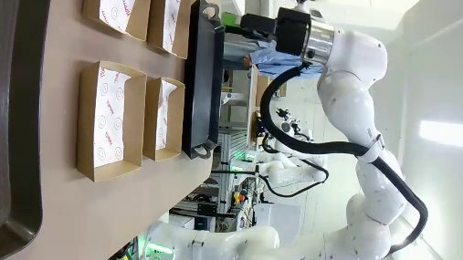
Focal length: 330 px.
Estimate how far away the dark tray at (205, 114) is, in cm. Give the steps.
True size ≈ 40.6 cm
Edges: (199, 156), (207, 1)
Apparent size = sqrt((207 - 199)^2 + (156 - 1)^2) = 155 px
Depth = focal length * true size / apparent size = 330 * 40.6 / 155 = 86.4 cm
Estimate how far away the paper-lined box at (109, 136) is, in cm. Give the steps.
True size ≈ 15.5 cm
Edges: (108, 178), (113, 63)
Apparent size = sqrt((113 - 108)^2 + (178 - 63)^2) = 115 px
Depth = focal length * true size / apparent size = 330 * 15.5 / 115 = 44.5 cm
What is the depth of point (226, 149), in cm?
257.0
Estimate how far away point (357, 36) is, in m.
0.57
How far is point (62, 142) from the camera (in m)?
0.34
